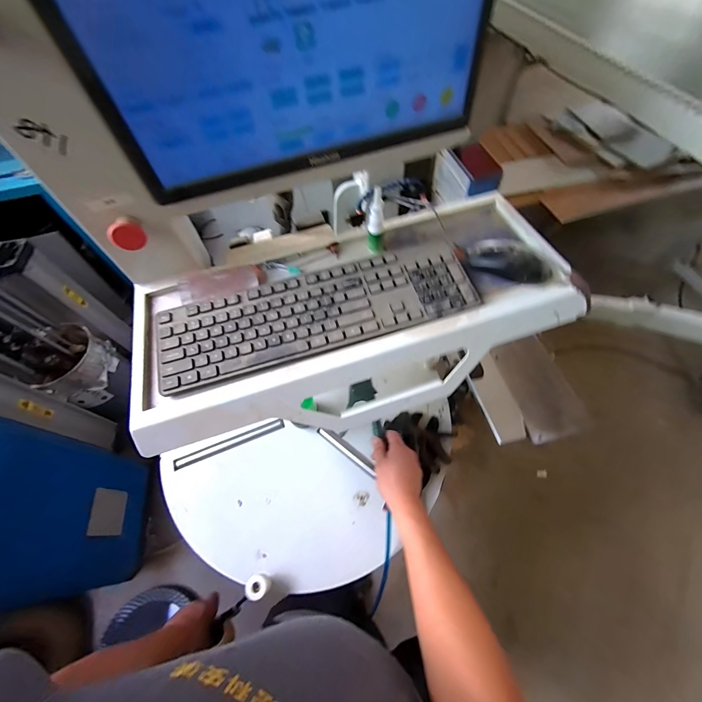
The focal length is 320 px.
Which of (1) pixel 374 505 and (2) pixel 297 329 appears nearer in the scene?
(2) pixel 297 329

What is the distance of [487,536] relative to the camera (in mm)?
1283

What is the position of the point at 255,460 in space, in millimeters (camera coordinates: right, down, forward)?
(-212, 243, 699)

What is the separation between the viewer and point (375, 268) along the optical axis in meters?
0.457

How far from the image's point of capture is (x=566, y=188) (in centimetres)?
200.4

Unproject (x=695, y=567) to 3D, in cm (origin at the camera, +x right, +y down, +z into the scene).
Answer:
(161.5, 101.7, 148.0)

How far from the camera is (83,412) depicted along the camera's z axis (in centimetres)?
136.2

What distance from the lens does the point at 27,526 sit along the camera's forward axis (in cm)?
85.4

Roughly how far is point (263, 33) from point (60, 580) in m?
1.435

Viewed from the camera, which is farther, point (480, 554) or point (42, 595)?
point (480, 554)

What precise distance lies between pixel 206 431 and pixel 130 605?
1413 mm

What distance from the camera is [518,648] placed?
3.825ft

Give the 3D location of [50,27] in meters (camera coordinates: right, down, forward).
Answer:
(-0.257, -0.277, 0.270)

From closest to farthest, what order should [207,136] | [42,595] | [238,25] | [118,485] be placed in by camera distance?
1. [238,25]
2. [207,136]
3. [42,595]
4. [118,485]

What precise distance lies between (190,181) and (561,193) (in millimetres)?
2295

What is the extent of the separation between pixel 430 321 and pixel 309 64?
319 mm

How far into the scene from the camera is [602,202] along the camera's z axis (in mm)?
1849

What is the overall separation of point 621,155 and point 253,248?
264.8 cm

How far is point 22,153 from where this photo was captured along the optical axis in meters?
0.320

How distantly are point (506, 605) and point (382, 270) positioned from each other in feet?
4.962

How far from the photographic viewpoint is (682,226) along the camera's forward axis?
1.555 metres

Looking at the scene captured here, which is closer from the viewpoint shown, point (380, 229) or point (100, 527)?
point (380, 229)

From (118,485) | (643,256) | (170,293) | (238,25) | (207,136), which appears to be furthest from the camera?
(643,256)
